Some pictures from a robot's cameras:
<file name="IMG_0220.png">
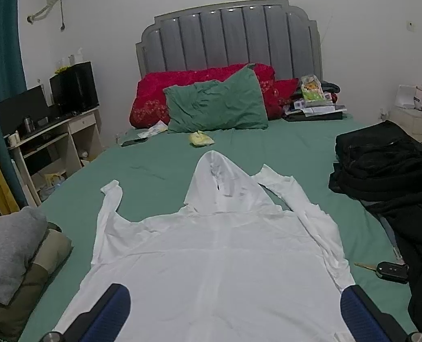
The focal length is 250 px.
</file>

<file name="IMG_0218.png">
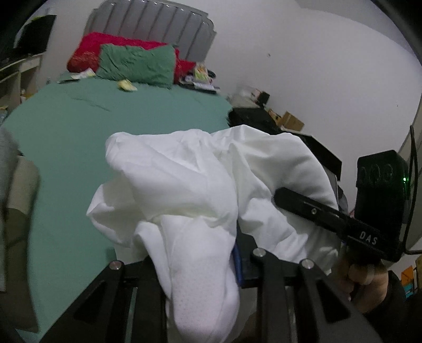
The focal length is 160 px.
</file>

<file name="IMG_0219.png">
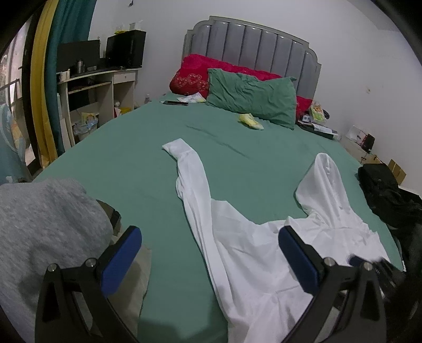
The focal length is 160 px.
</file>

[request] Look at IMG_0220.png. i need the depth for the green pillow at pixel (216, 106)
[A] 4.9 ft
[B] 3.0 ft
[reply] A
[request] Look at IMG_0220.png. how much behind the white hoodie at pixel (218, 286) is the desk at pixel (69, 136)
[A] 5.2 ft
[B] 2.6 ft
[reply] A
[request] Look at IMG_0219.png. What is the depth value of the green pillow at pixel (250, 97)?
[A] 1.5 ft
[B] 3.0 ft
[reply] B
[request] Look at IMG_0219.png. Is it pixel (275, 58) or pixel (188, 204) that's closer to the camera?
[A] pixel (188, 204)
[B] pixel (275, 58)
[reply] A
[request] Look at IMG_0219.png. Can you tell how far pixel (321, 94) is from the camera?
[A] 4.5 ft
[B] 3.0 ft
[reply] A
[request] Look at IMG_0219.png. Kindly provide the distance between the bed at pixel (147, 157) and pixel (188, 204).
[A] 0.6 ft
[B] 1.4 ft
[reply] A
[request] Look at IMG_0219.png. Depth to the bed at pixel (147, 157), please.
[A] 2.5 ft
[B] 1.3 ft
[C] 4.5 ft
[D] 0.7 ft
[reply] B
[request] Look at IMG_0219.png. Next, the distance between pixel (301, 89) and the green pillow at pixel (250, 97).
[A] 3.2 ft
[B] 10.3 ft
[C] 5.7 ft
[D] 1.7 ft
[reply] A
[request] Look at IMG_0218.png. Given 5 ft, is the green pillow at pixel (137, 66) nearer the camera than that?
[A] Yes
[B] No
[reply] A
